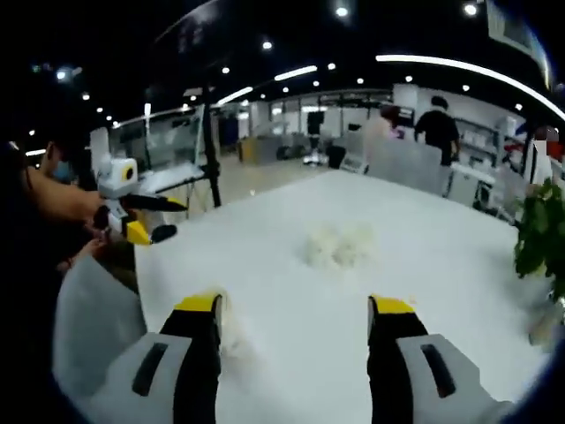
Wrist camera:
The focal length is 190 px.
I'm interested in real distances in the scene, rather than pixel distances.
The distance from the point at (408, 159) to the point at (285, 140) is 537.2 cm.
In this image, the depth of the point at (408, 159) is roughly 89.0 cm.
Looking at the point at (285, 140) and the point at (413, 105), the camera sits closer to the point at (413, 105).
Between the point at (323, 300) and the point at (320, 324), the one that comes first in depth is the point at (320, 324).
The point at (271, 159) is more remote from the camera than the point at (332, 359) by 526.4 cm.
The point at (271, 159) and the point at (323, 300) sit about 551.3 cm from each other.
